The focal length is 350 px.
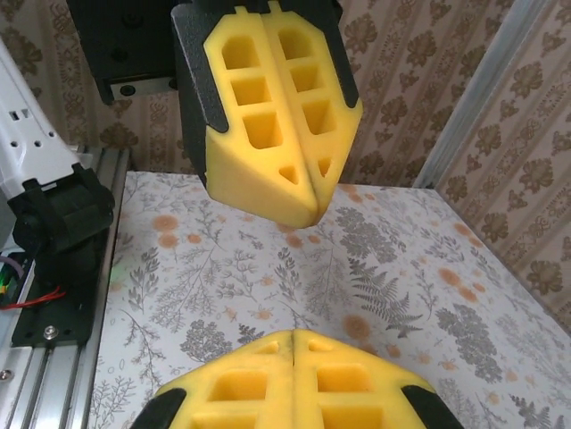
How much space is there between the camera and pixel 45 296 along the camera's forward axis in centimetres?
39.4

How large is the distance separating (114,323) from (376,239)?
453 millimetres

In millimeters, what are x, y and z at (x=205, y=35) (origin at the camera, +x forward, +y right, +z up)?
(98, -23, 51)

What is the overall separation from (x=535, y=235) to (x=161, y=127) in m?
0.76

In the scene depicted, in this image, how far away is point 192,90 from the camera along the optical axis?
3.88 inches

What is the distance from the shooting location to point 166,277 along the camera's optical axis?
1.548ft

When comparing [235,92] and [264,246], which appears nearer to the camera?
[235,92]

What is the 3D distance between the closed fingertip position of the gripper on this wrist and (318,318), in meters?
0.40

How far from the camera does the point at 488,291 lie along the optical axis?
0.61 metres

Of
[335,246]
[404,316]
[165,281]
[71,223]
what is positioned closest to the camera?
[71,223]

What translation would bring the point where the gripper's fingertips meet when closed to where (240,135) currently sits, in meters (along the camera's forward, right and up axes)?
(0.004, -0.014, 0.057)

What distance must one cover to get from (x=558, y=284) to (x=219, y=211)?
631mm

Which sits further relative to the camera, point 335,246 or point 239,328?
point 335,246

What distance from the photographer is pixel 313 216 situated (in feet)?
0.34

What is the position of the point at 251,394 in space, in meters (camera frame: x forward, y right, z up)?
(0.073, -0.008, -0.038)

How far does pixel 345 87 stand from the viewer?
111 millimetres

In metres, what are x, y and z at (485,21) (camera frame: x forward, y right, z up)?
(0.693, 0.398, 0.387)

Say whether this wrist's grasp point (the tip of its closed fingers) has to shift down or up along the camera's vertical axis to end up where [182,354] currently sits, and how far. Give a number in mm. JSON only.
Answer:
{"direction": "down", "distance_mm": 124}

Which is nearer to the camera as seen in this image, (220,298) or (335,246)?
(220,298)

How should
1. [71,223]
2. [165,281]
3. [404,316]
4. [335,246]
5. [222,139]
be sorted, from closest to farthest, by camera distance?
[222,139] → [71,223] → [165,281] → [404,316] → [335,246]

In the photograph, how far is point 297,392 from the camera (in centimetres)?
6.2

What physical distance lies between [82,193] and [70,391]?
0.20 metres

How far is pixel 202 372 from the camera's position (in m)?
0.07

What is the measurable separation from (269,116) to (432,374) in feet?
1.53

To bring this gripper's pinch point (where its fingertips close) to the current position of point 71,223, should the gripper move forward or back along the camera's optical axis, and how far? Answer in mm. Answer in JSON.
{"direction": "forward", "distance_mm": 253}

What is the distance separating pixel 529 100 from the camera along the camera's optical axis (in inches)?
27.17
